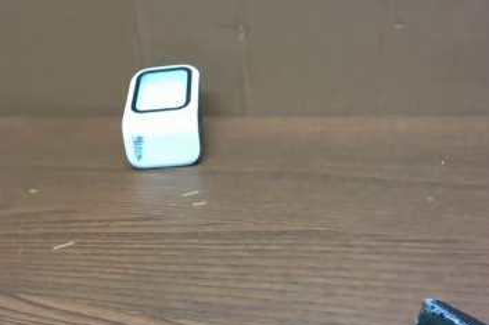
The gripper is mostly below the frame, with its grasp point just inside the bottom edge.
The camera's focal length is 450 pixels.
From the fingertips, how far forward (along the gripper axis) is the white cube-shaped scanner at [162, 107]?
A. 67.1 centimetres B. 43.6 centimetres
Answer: B.
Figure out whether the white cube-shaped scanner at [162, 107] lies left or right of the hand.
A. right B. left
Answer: B.
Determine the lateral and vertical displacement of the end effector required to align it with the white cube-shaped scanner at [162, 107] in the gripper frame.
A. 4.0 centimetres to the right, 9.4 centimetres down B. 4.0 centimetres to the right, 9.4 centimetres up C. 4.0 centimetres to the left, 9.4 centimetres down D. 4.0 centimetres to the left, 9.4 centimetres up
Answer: C.
